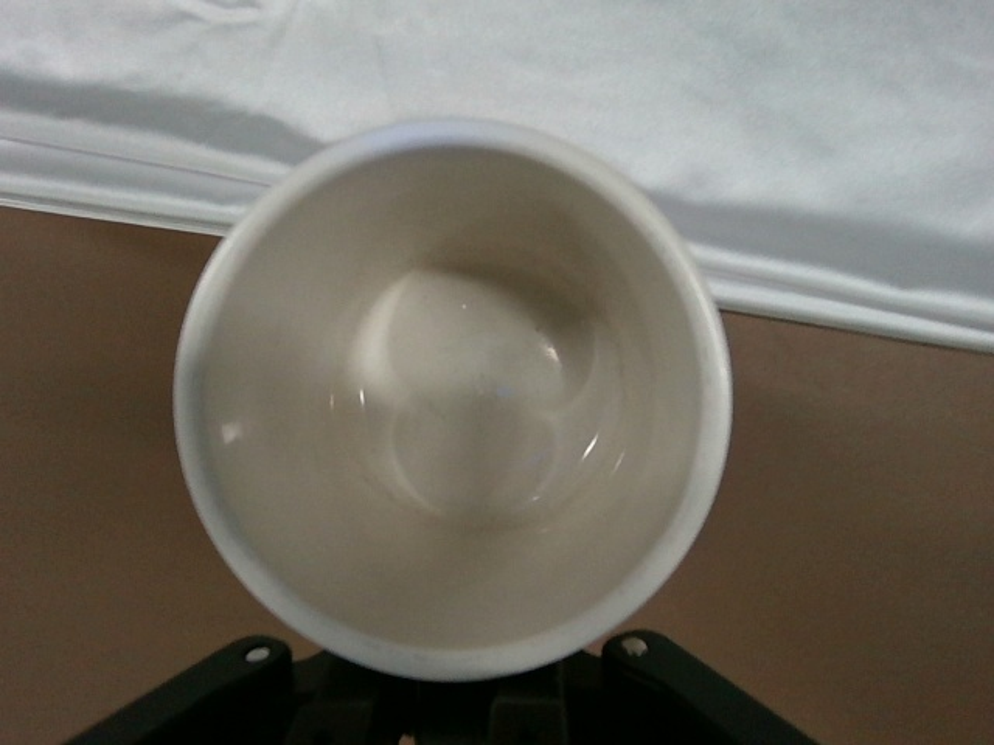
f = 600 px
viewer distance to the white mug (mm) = 176
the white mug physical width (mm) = 101
